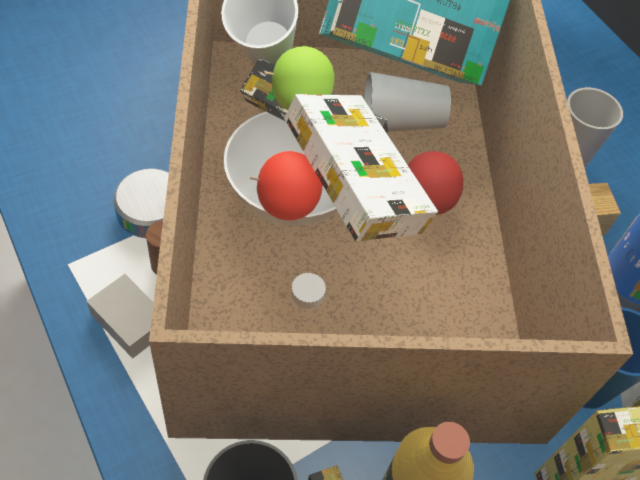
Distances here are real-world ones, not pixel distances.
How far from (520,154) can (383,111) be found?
0.185 m

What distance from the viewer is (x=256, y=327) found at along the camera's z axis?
2.902ft

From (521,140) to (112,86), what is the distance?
548 mm

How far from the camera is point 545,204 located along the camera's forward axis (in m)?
0.842

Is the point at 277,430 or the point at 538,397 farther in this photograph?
the point at 277,430

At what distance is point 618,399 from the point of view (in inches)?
34.66

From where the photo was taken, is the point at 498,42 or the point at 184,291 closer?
the point at 184,291

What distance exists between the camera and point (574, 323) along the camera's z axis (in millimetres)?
755

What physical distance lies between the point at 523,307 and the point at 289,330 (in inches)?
10.53

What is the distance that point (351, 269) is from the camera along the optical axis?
36.98 inches

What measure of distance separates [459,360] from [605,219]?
40.9 cm

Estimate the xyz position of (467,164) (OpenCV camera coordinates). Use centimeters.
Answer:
(19.6, -10.0, 104.8)

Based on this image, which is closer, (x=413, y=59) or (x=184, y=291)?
(x=184, y=291)

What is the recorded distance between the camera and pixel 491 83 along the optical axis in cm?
105.4

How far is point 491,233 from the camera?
0.988 meters

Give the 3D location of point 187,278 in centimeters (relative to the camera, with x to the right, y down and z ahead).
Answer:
(-14.2, 4.1, 84.2)

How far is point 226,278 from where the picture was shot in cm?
91.7
